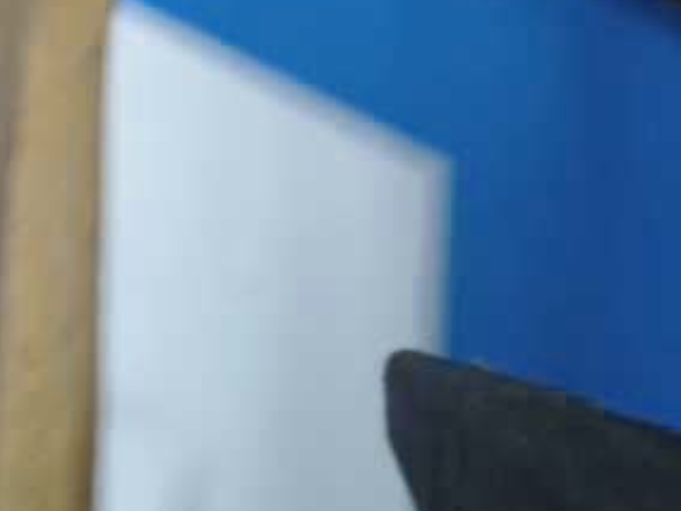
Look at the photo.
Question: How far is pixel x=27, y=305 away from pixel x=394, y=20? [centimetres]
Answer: approx 44.7 centimetres

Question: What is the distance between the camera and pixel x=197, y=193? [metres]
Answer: Roughly 0.465 metres.

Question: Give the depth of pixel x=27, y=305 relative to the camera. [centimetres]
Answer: 12.2 centimetres or so.

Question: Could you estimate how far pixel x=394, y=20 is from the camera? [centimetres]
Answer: About 55.9 centimetres.

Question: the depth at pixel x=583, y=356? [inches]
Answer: The camera is 20.6 inches from pixel x=583, y=356.

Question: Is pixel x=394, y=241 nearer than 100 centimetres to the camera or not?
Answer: Yep

